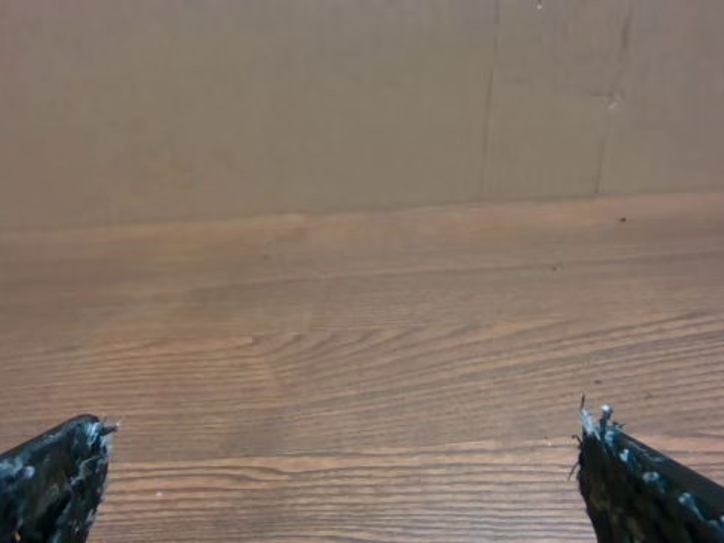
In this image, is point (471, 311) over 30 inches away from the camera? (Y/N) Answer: N.
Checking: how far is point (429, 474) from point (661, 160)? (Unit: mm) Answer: 531 millimetres.
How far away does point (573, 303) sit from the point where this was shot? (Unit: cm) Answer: 42.3 centimetres.
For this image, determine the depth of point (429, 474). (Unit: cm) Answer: 28.4 centimetres.
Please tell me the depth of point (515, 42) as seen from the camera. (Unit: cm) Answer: 54.0 centimetres.
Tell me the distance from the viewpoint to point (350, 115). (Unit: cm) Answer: 57.1 centimetres.
